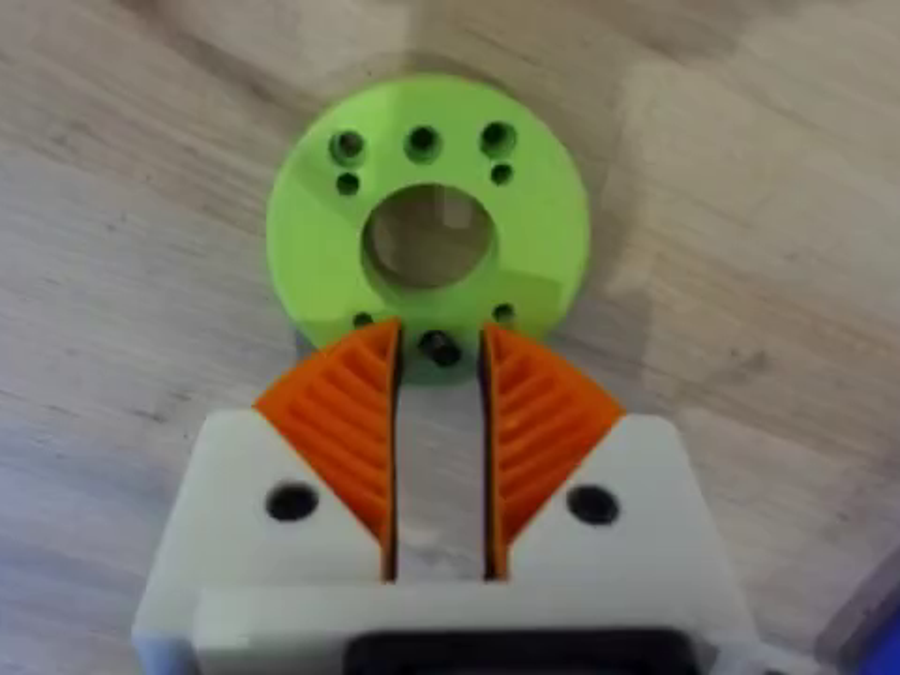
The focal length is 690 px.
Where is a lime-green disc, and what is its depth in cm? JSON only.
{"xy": [430, 130], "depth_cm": 19.0}
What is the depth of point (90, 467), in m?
0.24
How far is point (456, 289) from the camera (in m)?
0.21
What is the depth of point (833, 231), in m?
0.21
